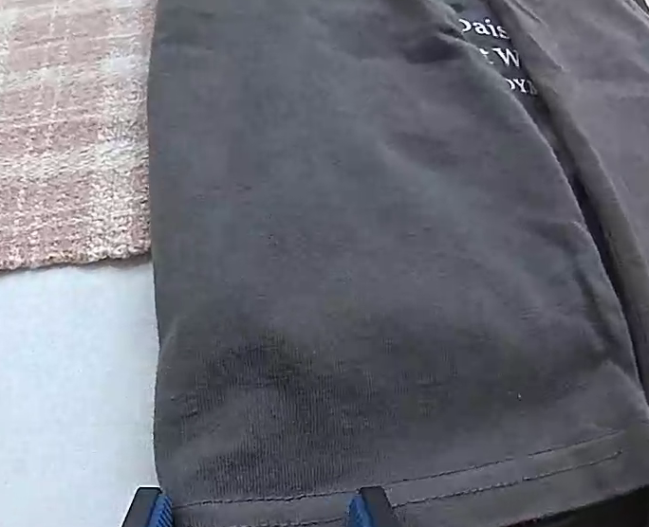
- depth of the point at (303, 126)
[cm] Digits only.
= 16.0
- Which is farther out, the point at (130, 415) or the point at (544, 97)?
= point at (544, 97)
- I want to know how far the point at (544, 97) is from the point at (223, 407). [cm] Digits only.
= 14.9
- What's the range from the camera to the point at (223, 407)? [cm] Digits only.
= 12.3
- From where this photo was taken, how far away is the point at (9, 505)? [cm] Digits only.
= 12.0
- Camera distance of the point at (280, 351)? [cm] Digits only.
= 12.8
